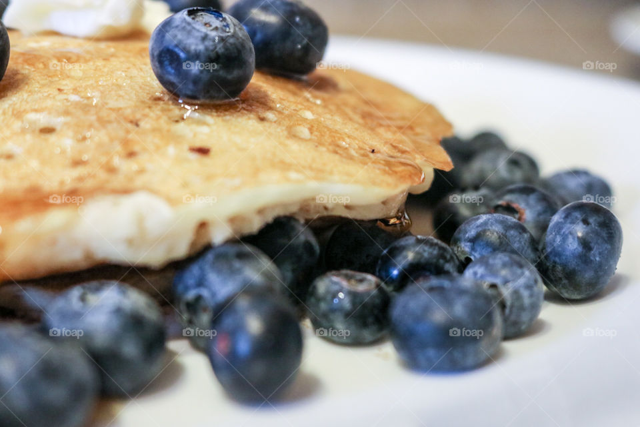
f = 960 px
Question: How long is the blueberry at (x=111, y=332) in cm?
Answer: 1.5

